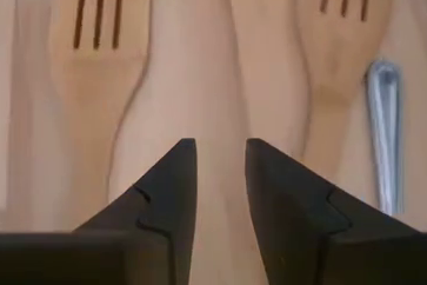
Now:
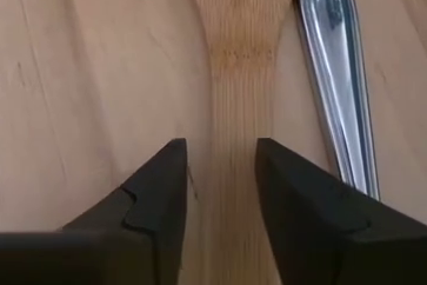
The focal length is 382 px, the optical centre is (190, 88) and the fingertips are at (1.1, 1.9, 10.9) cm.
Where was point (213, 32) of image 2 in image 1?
[315, 83]
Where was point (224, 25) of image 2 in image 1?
[322, 81]
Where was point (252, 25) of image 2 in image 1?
[339, 85]
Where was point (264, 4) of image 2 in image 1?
[347, 74]
